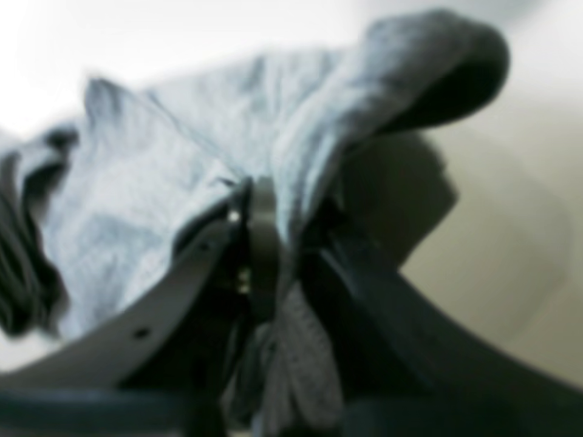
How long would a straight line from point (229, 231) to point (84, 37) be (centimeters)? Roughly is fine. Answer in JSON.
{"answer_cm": 26}
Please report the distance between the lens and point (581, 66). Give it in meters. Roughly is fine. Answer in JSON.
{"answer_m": 0.11}
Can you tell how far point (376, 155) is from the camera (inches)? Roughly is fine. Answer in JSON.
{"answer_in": 5}
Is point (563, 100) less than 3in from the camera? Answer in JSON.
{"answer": false}
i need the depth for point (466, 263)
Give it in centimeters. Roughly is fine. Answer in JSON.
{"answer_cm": 12}
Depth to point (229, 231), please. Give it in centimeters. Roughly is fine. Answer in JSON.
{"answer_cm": 9}
